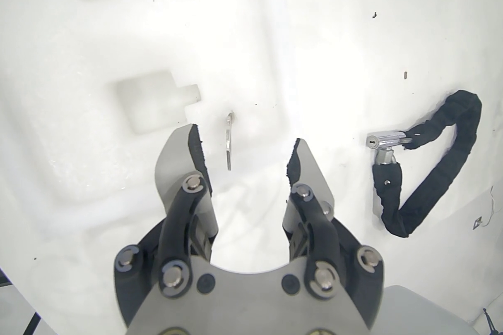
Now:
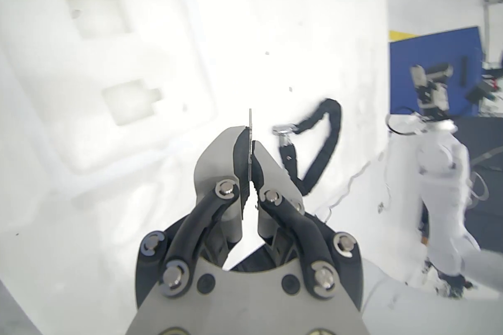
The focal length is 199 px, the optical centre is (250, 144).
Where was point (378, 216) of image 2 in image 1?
[471, 231]
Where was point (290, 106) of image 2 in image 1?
[401, 103]
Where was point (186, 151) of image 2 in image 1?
[240, 169]
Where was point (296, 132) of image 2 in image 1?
[407, 145]
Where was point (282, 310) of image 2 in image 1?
on the gripper
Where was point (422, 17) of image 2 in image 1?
out of view
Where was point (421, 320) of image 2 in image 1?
out of view
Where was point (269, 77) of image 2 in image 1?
[375, 57]
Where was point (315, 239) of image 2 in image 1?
on the gripper
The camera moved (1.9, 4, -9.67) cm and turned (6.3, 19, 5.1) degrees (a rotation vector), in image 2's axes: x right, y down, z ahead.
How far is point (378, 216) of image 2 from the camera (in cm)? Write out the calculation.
Match in image 1: (471, 231)
Lens distortion: too large to triangulate
Depth by eye: about 247.8 cm
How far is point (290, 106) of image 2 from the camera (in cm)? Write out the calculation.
Match in image 1: (401, 103)
Lens distortion: too large to triangulate
Depth by eye: about 40.2 cm
